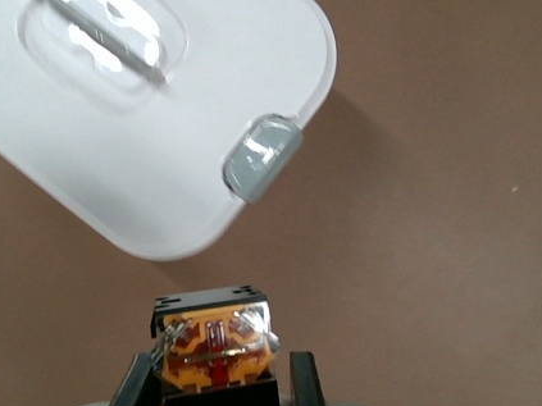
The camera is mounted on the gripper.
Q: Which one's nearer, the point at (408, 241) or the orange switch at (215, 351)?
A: The orange switch at (215, 351).
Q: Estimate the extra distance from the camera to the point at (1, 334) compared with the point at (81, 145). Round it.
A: 15 cm.
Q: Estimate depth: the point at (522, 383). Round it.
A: 50 cm.
